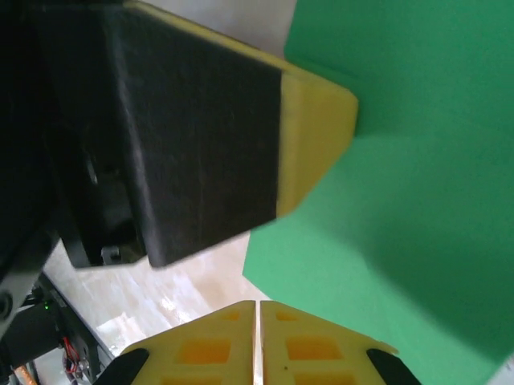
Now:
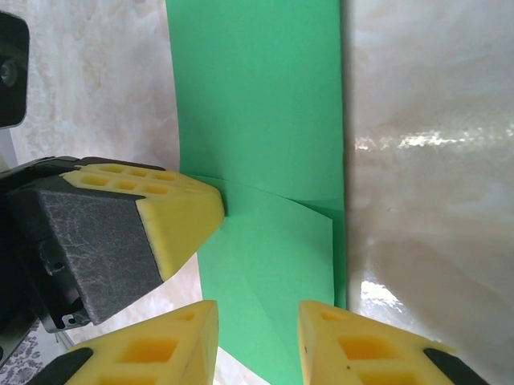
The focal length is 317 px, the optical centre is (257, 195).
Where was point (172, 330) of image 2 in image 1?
on the gripper
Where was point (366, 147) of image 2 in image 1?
out of view
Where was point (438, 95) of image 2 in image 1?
out of view
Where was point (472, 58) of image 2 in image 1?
out of view
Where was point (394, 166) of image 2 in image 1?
out of view
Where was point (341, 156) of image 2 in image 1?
out of view
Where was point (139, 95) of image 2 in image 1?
out of view
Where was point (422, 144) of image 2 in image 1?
out of view
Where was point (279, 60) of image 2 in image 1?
out of view
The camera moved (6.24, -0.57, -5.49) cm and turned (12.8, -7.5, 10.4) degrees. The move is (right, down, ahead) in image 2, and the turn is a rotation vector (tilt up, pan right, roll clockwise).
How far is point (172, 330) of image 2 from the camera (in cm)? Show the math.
Match in image 1: it moves with the camera, so can't triangulate
Depth ≈ 7.2 cm
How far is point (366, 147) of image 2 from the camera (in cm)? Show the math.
Match in image 1: out of view, so can't triangulate
Depth ≈ 9.4 cm
